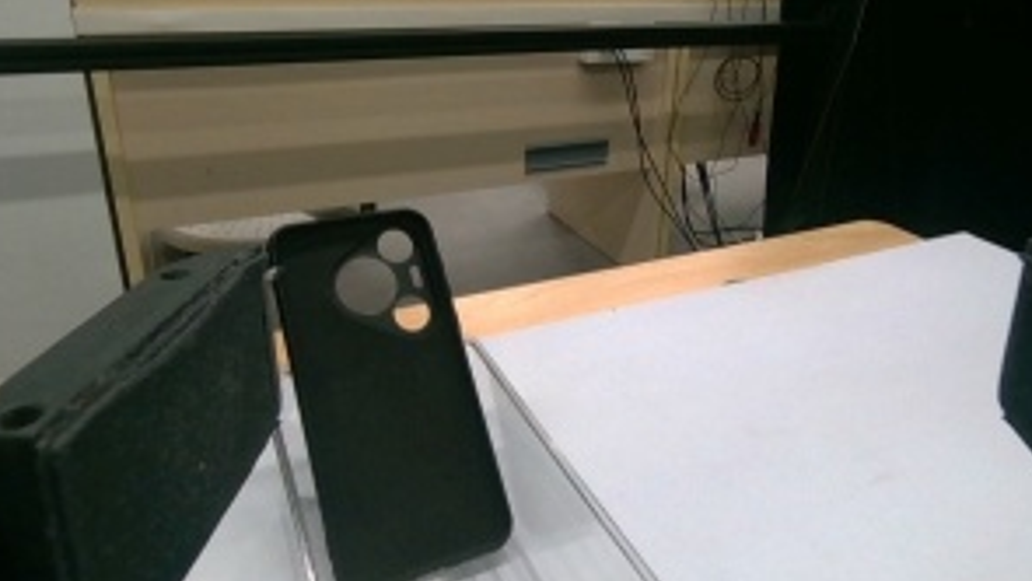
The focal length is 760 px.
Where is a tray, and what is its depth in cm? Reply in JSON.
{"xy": [585, 554], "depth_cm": 27.7}
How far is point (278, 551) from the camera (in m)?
0.33
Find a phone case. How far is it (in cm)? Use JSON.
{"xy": [386, 397], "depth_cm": 34.3}
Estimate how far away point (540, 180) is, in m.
1.72
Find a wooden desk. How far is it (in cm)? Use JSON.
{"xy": [393, 103], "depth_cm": 149.7}
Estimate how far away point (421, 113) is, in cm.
153.0
